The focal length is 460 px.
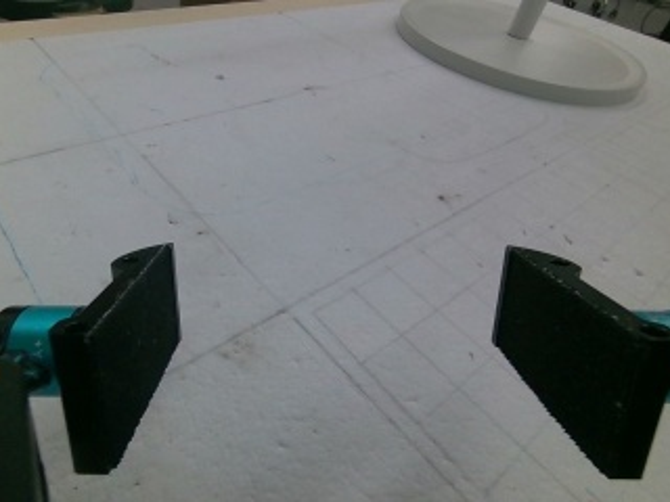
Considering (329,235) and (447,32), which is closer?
(329,235)

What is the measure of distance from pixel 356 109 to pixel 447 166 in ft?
0.225

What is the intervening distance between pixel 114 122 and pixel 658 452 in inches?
9.92

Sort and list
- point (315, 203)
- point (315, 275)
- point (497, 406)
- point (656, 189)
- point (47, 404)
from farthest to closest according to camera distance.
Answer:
point (656, 189) → point (315, 203) → point (315, 275) → point (497, 406) → point (47, 404)

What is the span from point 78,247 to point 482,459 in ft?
0.483

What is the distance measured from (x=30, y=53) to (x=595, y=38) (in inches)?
18.78

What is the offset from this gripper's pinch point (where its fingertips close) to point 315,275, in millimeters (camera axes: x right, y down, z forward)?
(-7, 1, 56)

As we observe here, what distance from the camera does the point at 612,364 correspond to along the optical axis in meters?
0.073

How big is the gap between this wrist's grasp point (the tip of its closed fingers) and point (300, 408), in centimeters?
4.2

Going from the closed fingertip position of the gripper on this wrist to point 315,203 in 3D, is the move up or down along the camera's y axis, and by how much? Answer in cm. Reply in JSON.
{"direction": "up", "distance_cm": 2.8}

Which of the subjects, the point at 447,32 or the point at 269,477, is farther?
the point at 447,32

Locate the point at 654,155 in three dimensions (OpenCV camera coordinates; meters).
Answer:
(0.203, -0.061, 0.308)

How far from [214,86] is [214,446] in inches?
8.47

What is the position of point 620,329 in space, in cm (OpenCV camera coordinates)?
(4.2, 1.2, 7.1)

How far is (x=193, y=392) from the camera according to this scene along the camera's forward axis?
12.6 cm

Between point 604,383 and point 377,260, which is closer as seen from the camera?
point 604,383

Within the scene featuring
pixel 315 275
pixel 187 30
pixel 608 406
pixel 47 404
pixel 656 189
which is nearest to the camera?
pixel 608 406

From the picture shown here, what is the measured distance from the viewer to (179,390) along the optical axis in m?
0.125

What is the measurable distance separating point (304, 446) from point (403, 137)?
189 millimetres

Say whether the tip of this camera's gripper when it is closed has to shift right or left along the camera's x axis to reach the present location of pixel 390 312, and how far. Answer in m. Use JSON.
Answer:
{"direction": "right", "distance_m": 0.020}

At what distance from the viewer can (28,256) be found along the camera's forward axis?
147mm

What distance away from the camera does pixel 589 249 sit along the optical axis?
0.216 meters

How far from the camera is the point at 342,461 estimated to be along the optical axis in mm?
121

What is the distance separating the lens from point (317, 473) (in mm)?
117

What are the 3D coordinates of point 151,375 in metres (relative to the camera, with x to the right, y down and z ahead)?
(-0.035, 0.024, 0.084)

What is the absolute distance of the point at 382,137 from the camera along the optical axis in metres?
0.258

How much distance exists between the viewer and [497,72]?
343 millimetres
